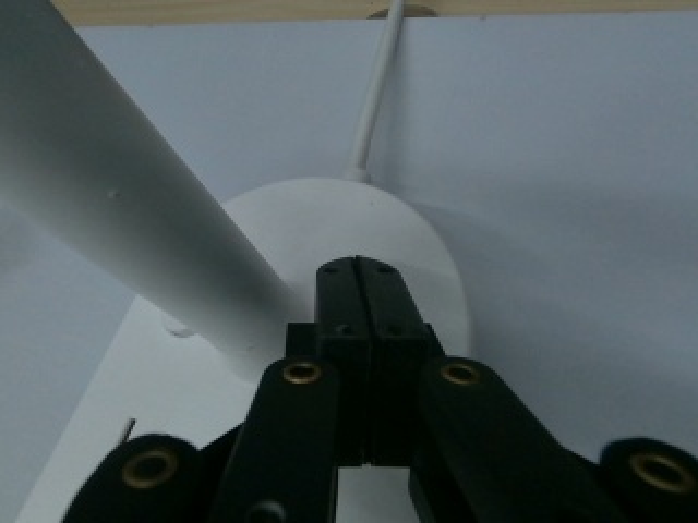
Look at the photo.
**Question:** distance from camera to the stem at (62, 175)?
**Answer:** 5.4 cm from the camera.

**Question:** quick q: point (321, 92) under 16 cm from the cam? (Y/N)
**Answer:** N

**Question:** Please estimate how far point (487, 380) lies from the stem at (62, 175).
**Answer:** Best guess: 6.4 cm.

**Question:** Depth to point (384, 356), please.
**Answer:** Somewhere near 7.6 cm.

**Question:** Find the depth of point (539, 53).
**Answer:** 17.6 cm, roughly.

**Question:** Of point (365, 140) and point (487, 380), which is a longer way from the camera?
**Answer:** It would be point (365, 140).

